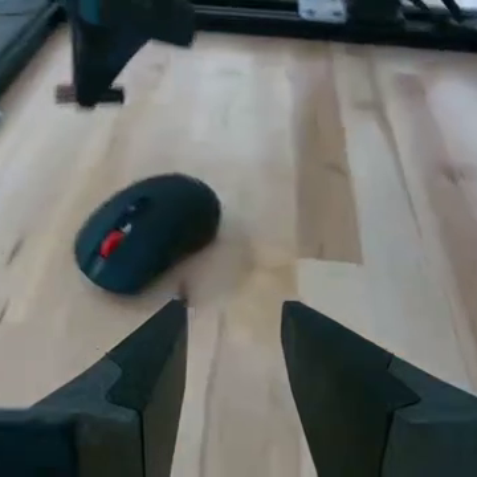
Prompt: Is it left or right that the black computer mouse needs to move in order to be horizontally centred in the image?
Response: Right

Prompt: Does the straight-line distance between the gripper's fingertips and the scroll wheel exceed 39 centimeters?
Response: No

Prompt: would the gripper's fingertips end up short of the black computer mouse after going 9 centimeters forward?
Response: Yes

